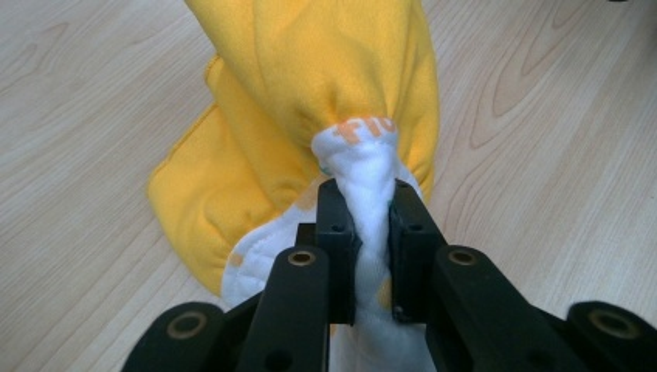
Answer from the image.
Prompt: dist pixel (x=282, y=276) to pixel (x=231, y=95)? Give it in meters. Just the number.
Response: 0.090

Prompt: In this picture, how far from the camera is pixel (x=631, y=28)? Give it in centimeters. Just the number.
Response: 23.4

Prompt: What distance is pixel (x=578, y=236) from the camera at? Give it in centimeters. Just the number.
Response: 19.1

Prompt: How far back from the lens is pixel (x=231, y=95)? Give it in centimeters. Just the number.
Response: 13.3

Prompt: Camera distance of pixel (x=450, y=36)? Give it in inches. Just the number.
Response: 9.1

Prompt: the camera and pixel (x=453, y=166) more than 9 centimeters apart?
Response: yep

